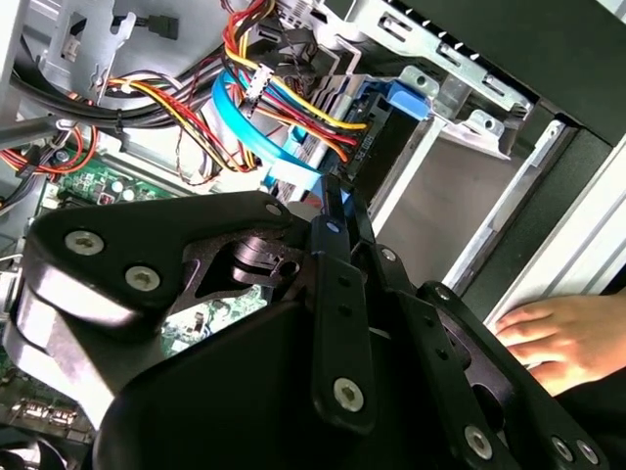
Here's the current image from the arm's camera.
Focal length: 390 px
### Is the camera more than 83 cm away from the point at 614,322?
no

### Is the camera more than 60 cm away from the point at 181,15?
no

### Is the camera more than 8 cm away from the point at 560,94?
yes

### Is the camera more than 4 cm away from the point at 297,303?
yes

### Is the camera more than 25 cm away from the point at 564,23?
no

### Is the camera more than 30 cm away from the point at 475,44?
no

